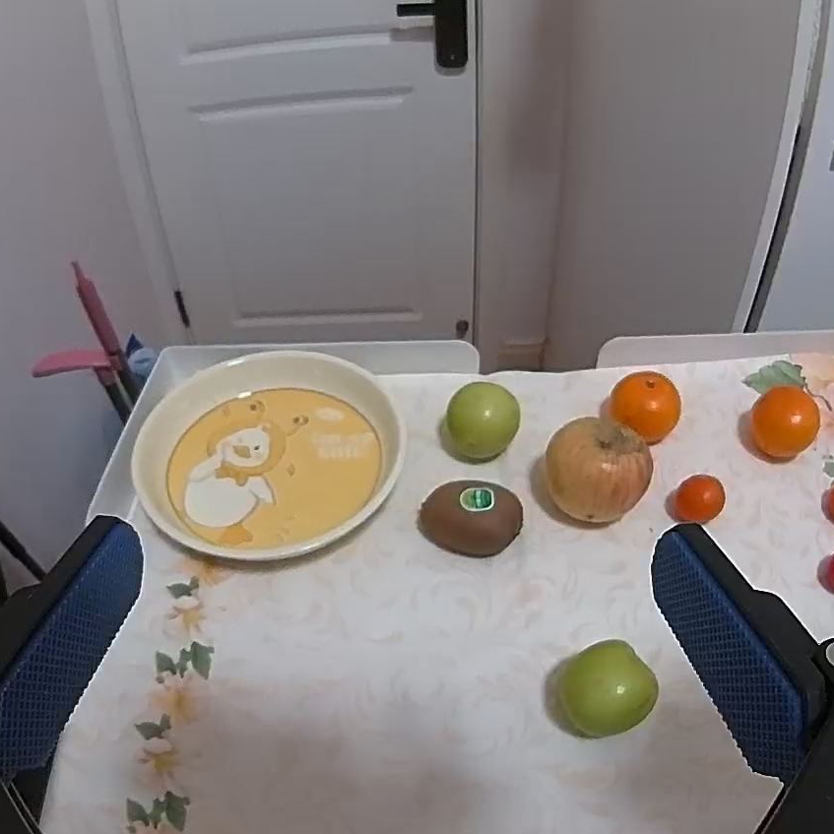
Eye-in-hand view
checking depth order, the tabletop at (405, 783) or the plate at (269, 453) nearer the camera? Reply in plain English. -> I'd say the tabletop.
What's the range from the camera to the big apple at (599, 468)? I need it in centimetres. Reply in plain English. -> It's about 35.3 cm away.
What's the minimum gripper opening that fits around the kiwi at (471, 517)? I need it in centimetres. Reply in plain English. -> Just about 6.5 cm.
